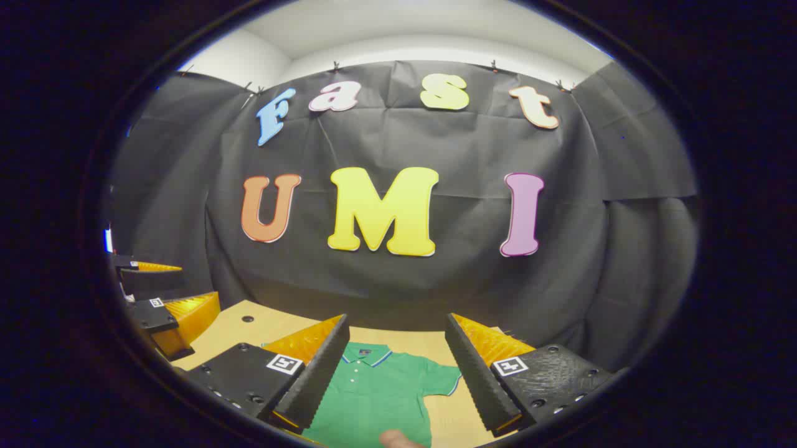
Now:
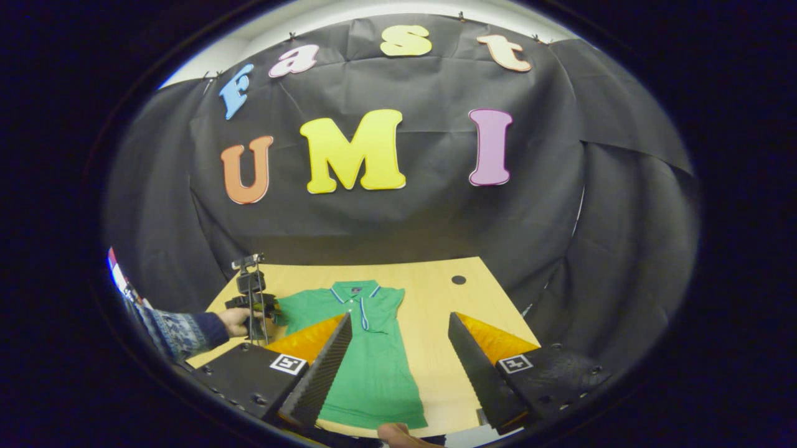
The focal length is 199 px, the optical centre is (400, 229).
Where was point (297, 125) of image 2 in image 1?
[329, 170]
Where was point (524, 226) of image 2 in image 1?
[549, 294]
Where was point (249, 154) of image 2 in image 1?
[273, 189]
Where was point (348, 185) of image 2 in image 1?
[373, 246]
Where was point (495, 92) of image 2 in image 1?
[528, 154]
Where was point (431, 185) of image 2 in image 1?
[460, 254]
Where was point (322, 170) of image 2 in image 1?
[347, 225]
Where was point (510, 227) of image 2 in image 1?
[535, 297]
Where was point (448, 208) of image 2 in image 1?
[475, 278]
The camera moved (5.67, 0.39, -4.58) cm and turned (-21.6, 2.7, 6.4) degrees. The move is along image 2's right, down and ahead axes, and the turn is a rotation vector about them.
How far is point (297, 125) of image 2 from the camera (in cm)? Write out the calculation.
Match in image 1: (329, 170)
Lens distortion: too large to triangulate
Depth by eye ≈ 55.7 cm
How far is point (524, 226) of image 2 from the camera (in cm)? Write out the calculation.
Match in image 1: (549, 294)
Lens distortion: too large to triangulate
Depth by eye ≈ 69.5 cm
